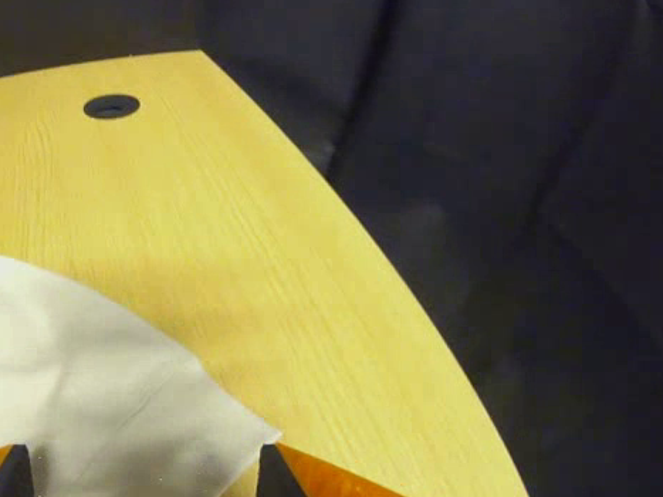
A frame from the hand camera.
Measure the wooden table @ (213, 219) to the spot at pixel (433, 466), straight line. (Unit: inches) My estimate is 8.5 inches.
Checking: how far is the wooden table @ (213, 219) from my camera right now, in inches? Estimated at 11.4 inches.
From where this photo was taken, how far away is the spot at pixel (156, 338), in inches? Estimated at 8.0 inches.
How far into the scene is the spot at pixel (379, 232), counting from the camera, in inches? That's 25.0 inches.
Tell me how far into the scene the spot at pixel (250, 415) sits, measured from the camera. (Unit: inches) Maybe 7.6 inches.
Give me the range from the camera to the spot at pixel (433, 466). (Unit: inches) 8.0 inches, roughly.
